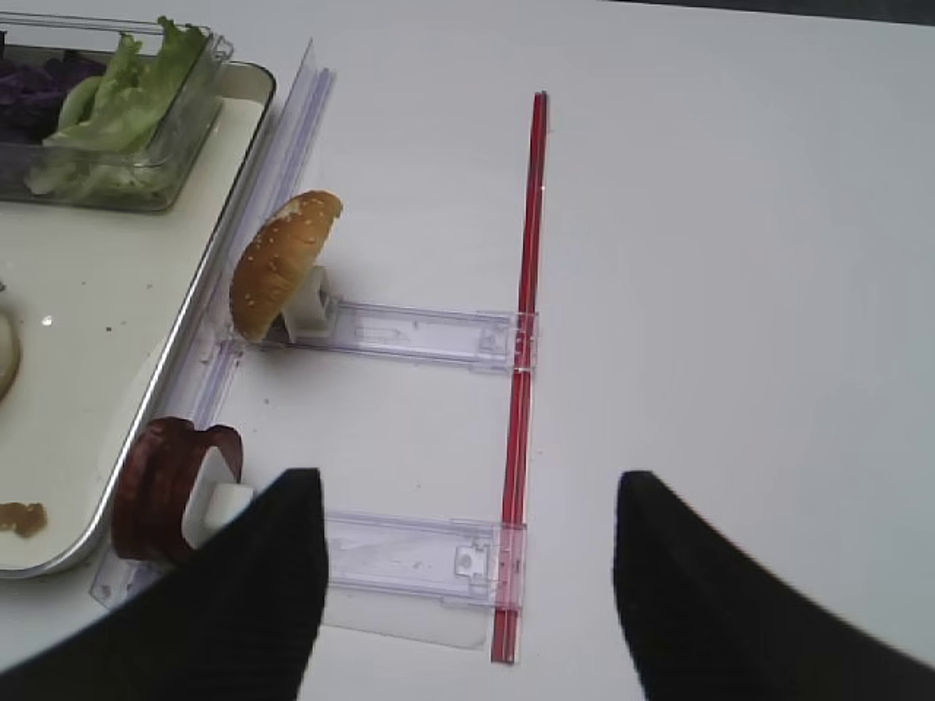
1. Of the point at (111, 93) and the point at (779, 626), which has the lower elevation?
The point at (111, 93) is lower.
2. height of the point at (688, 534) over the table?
It's 0.245m up.
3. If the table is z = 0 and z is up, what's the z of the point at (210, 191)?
It's 0.000m up.
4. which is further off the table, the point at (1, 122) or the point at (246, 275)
It's the point at (246, 275).
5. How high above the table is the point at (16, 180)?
Its height is 0.019m.
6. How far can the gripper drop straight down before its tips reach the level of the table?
The drop is 0.220m.
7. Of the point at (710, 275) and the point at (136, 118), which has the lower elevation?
The point at (710, 275) is lower.
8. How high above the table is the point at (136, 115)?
It's 0.044m up.
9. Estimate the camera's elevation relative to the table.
It's 0.336m up.
